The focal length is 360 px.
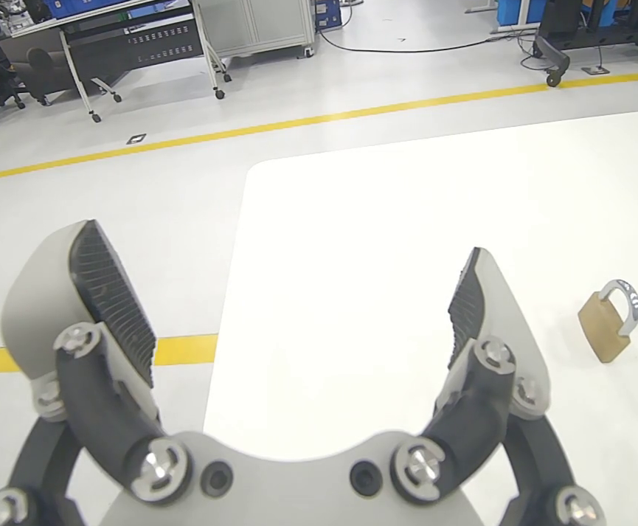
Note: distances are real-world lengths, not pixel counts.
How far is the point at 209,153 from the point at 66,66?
224.9cm

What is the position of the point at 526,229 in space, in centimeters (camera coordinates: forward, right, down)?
(36.9, 21.5, -3.5)

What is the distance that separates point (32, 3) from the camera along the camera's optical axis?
2.69m

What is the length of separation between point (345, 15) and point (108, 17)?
244.9 cm

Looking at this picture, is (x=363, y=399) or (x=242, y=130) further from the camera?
(x=242, y=130)

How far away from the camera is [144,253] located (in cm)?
149.8

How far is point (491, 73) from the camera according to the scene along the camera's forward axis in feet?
7.18

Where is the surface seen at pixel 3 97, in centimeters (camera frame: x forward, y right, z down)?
(339.2, -344.8, -178.6)

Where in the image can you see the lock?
(610,326)

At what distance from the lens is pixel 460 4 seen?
3.32 m

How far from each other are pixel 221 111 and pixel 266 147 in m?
0.70

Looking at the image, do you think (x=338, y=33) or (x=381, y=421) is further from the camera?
(x=338, y=33)

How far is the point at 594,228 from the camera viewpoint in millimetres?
358

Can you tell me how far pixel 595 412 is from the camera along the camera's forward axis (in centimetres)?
25.8

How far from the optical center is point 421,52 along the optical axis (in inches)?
101.98

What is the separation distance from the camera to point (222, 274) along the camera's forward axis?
4.447 ft

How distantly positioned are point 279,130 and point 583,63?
1.94 metres
